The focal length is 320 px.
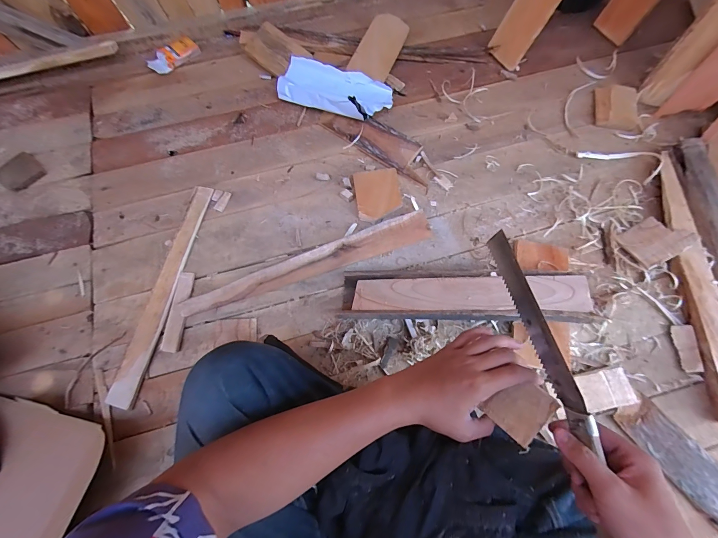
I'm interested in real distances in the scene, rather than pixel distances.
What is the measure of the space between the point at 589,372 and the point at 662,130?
60.0 cm

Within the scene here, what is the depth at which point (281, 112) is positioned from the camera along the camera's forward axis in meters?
0.767

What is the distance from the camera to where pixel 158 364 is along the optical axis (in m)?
0.589

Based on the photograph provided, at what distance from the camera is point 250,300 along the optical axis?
2.062 feet

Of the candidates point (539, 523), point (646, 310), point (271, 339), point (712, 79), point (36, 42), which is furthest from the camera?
point (36, 42)

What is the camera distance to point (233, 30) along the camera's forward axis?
2.710 ft

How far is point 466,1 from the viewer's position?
0.895 metres

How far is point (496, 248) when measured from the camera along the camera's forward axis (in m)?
0.363

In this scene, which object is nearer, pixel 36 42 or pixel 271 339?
pixel 271 339

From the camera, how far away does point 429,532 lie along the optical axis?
350mm

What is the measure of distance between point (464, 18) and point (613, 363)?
0.908 m

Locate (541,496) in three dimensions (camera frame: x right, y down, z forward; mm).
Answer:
(202, 253, 360)

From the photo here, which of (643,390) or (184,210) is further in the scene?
(184,210)

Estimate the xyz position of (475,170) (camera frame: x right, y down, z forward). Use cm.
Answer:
(25.5, -21.7, 70.9)

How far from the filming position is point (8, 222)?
68.7 centimetres

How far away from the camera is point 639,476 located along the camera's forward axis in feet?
0.896

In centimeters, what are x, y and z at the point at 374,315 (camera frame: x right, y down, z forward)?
(2.5, 7.8, 55.4)

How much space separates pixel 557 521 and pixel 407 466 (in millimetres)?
162

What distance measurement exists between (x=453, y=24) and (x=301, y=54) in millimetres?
424

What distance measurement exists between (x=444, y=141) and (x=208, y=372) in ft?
2.176

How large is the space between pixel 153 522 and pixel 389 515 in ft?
0.763

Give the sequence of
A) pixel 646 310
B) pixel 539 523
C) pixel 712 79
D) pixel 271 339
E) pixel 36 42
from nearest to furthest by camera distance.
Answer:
pixel 539 523, pixel 271 339, pixel 646 310, pixel 712 79, pixel 36 42

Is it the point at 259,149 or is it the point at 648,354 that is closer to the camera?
the point at 648,354
